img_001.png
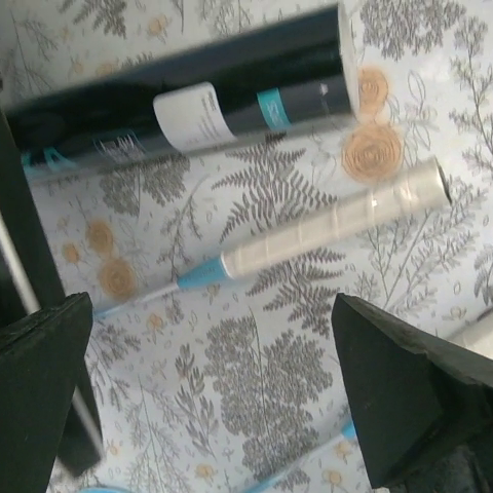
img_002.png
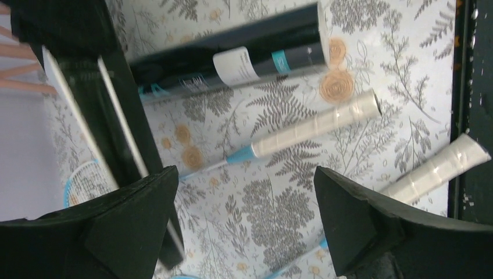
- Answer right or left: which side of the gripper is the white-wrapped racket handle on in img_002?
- Right
